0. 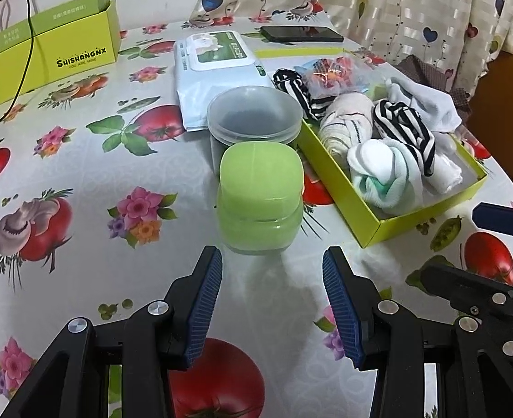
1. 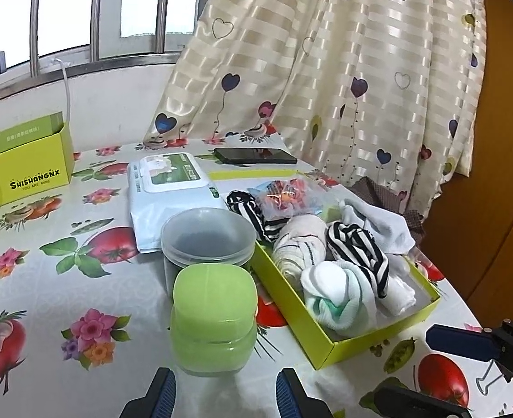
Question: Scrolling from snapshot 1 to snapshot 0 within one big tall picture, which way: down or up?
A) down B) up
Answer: A)

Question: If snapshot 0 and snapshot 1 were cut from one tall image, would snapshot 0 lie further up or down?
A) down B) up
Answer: A)

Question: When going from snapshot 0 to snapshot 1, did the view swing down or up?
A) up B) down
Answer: A)

